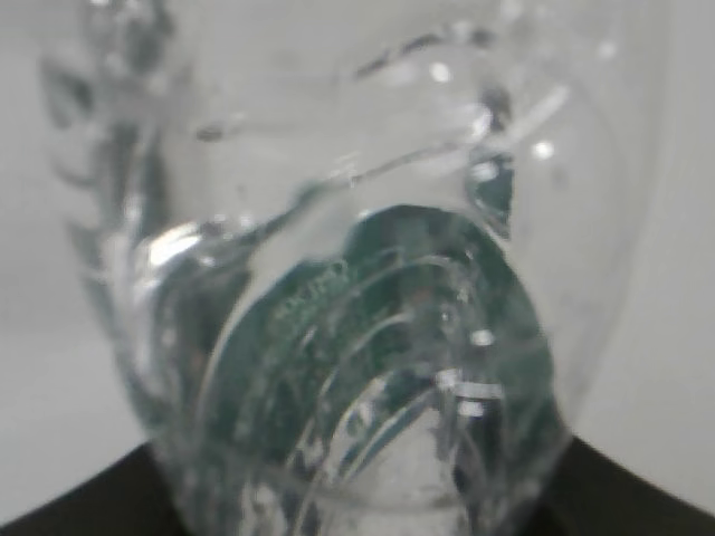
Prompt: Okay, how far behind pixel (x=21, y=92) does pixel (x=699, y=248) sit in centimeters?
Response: 16.1cm.

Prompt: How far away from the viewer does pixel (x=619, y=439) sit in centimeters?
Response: 35.5cm.

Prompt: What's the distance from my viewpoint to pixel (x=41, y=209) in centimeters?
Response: 22.5cm.

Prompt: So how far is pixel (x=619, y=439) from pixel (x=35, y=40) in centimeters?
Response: 38.2cm.

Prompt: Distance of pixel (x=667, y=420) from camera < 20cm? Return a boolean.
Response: False

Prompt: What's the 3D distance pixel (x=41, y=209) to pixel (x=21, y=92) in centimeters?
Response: 4.6cm.

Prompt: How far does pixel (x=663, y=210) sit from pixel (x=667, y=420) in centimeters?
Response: 13.7cm.

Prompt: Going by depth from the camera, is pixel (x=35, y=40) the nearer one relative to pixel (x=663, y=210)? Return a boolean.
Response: True

